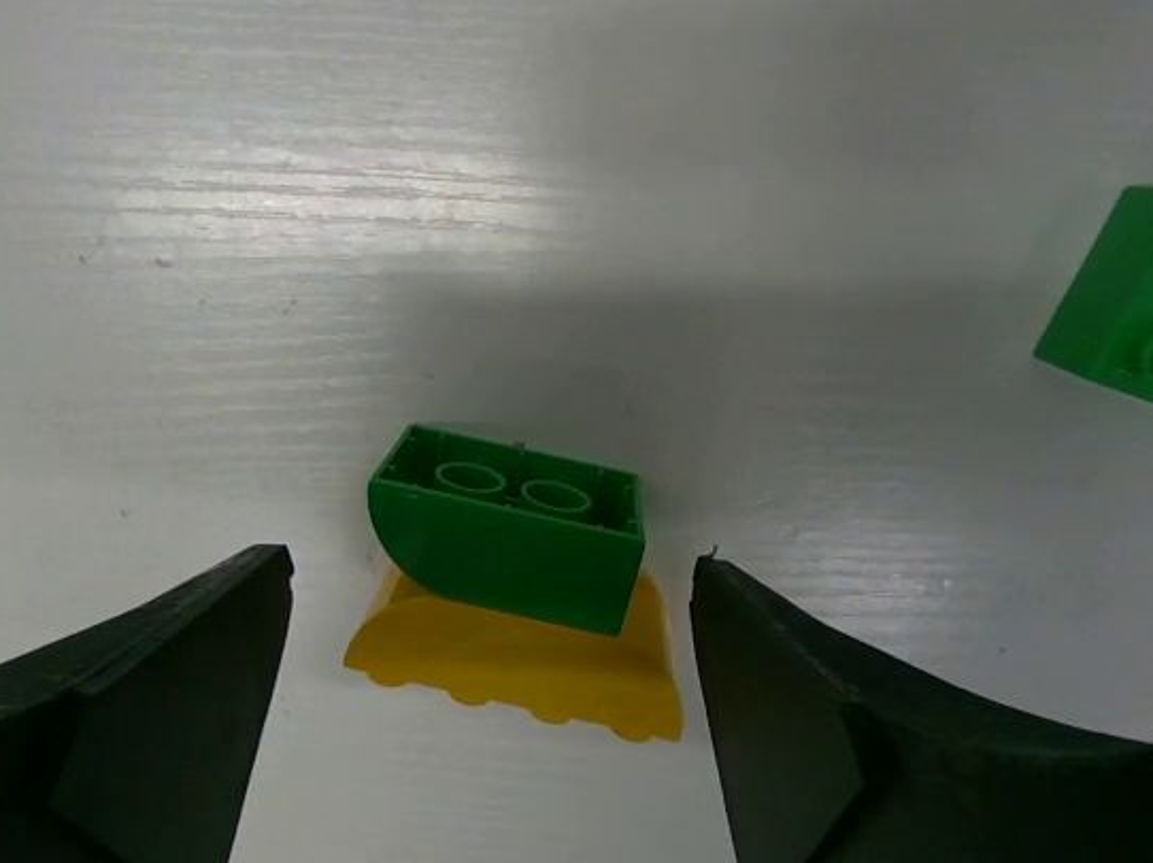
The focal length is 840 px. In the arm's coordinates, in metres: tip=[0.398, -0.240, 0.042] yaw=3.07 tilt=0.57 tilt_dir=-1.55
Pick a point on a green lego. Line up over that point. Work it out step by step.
Green lego: pixel (503, 526)
Going straight down, the gripper lands at: (485, 572)
Error right in the image ~ 0.004 m
Error up in the image ~ 0.012 m
Image right, in the arm's axes = (cos(yaw), sin(yaw)) = (cos(3.07), sin(3.07)) = (-0.997, 0.072)
Image up, in the arm's axes = (-sin(yaw), cos(yaw)) = (-0.072, -0.997)
Move = error right * image right + error up * image up = 0.004 * (-0.997, 0.072) + 0.012 * (-0.072, -0.997) = (-0.005, -0.012) m
New position = tip + move = (0.398, -0.240) + (-0.005, -0.012) = (0.393, -0.252) m
Distance to move = sqrt((-0.005)**2 + (-0.012)**2) = 0.013 m
Lined up to begin with (within 0.02 m)? 0.013 < 0.02, so yes
